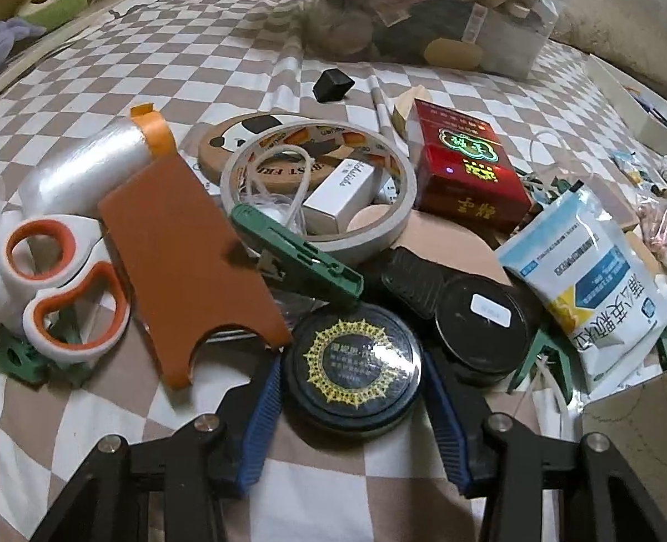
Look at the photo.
Seen from the camera, of the point at column 189, row 307 and the point at column 415, row 15 the further one is the point at column 415, row 15.
The range from the camera to the point at column 383, row 426 is 98 mm.
Looking at the point at column 321, row 152 and the point at column 305, row 18, the camera sits closer to the point at column 321, row 152.
Relative to the camera, the point at column 637, row 345 sits at a depth of 112 mm.
The scene depth at the point at column 404, row 447 is 110 mm.
The estimated distance from the point at column 321, row 152 to the point at column 404, row 447 is 147 mm.
